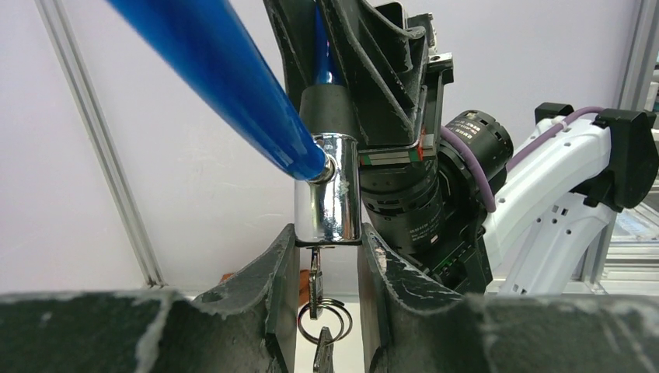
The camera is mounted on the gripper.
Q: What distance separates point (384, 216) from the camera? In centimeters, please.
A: ~22.9 centimeters
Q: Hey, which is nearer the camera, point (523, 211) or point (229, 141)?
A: Point (523, 211)
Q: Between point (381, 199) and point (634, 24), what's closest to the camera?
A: Point (381, 199)
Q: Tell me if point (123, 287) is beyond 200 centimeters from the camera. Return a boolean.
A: False
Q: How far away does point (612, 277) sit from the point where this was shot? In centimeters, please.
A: ~68.3 centimeters
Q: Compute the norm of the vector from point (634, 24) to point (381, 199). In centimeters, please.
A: ~60.1 centimeters
